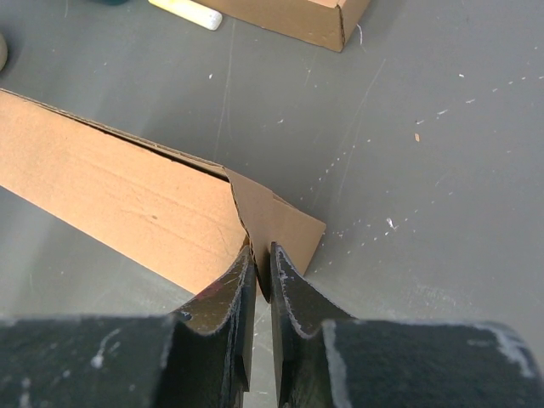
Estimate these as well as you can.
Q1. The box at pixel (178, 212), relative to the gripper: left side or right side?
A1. left

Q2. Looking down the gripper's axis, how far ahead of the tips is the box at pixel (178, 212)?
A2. ~3.4cm

